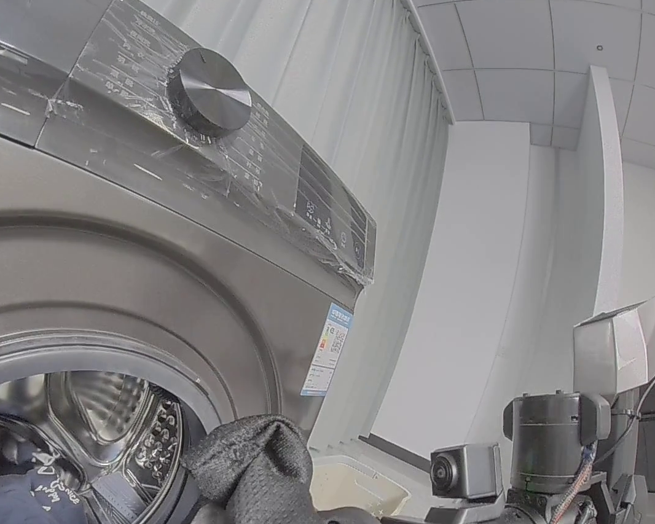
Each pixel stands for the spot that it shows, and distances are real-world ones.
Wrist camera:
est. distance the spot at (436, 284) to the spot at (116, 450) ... 244.9 centimeters.
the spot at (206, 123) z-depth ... 18.9 centimeters.
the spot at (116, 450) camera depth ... 42.6 centimeters.
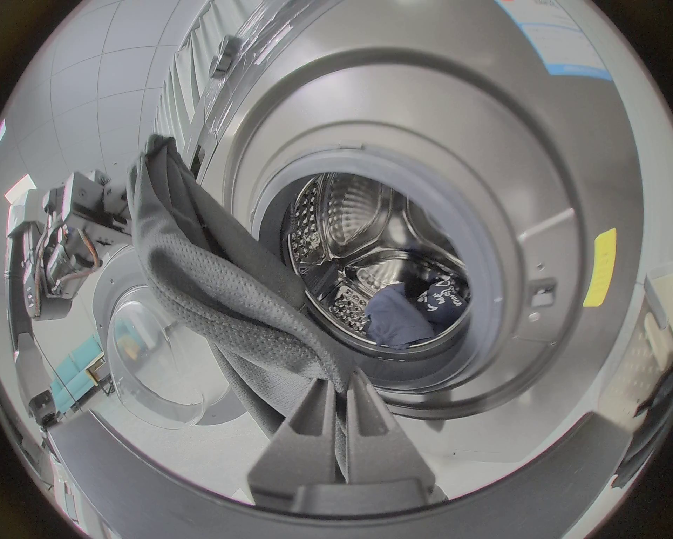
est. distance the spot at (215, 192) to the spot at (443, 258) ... 49.3 centimeters.
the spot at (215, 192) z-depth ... 25.7 centimeters.
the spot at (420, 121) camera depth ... 9.2 centimeters.
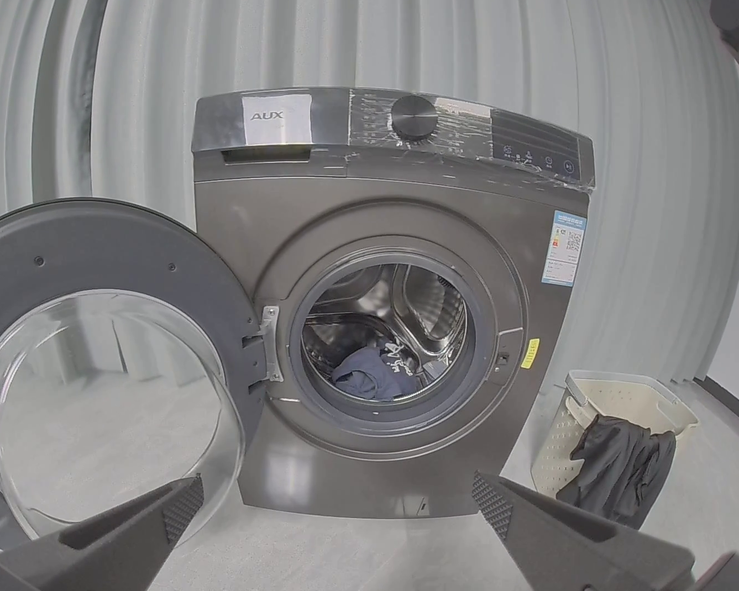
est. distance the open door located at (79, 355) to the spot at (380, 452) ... 136.7 centimeters.
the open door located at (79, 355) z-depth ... 87.6 centimeters.
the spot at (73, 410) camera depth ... 69.4 centimeters.
